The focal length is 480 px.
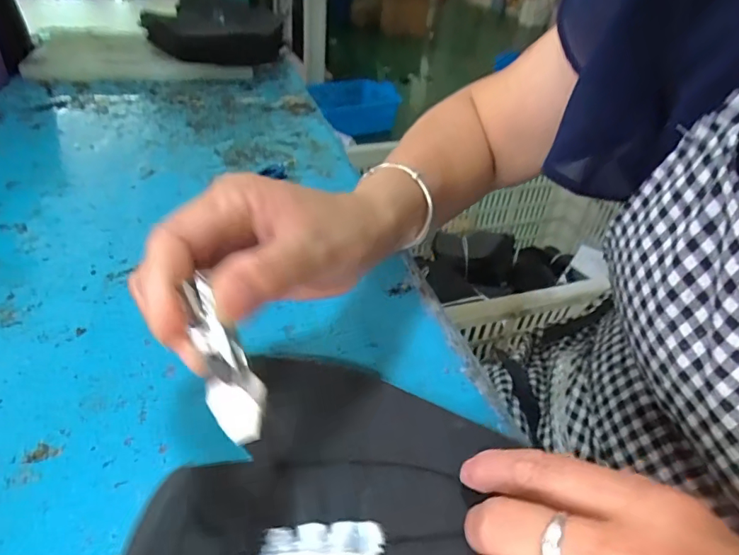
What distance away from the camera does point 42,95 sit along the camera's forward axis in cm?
59.1

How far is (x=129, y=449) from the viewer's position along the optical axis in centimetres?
22.9

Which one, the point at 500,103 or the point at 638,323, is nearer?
the point at 638,323

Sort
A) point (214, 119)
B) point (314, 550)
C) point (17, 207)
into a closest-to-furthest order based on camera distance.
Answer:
1. point (314, 550)
2. point (17, 207)
3. point (214, 119)

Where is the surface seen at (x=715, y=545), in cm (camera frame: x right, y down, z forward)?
(9.6, 7.5, 13.2)

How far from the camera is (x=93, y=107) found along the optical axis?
57.6 cm

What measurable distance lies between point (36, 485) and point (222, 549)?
0.10m

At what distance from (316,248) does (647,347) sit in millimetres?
173

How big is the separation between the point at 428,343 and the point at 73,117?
20.16 inches

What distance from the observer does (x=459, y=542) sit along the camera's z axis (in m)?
0.20

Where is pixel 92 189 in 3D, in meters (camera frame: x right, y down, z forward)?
(-0.243, -0.077, 0.416)

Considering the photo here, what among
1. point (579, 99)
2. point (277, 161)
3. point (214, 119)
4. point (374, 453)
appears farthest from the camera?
point (214, 119)

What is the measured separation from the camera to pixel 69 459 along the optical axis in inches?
8.77

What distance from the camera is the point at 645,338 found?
0.24 metres

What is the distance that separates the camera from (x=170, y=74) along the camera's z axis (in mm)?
678

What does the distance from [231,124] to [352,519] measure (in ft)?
1.58

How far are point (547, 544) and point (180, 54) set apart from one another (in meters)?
0.79

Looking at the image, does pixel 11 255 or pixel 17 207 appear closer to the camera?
pixel 11 255

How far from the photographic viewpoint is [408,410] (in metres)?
0.25

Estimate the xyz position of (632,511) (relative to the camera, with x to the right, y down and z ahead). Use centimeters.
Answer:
(7.9, 7.1, 14.4)

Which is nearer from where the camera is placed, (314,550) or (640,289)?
(314,550)

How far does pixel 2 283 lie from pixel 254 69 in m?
0.50

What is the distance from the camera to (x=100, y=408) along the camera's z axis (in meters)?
0.24
